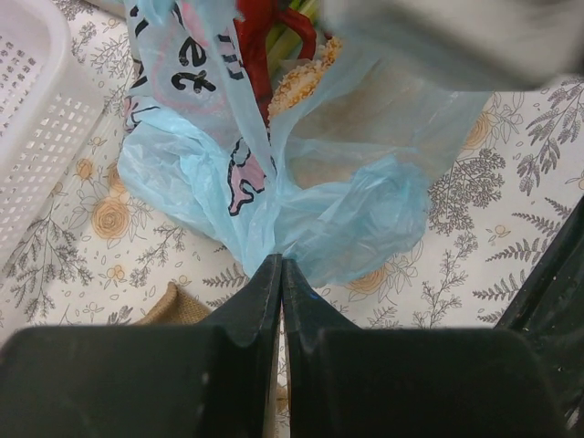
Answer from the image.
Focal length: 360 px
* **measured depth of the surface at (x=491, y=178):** 0.29 m
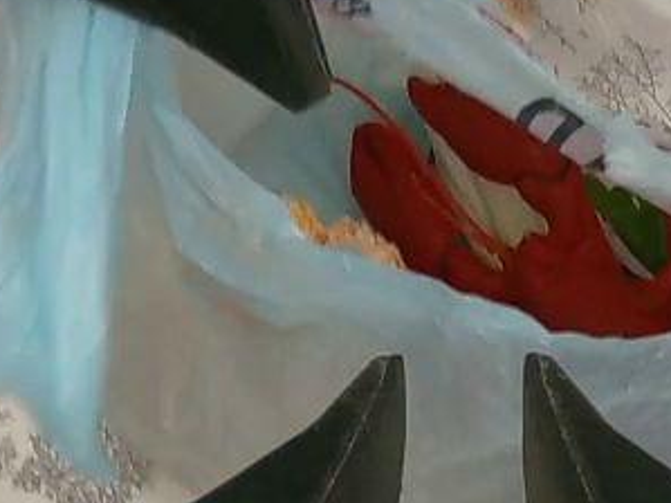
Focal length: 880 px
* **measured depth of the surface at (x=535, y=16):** 0.43 m
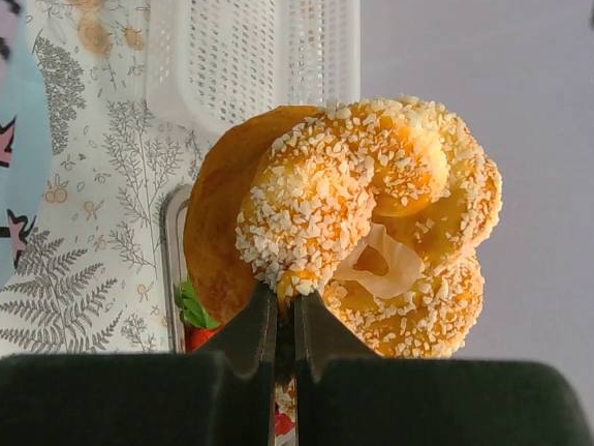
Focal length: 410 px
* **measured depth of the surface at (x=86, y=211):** 0.33 m
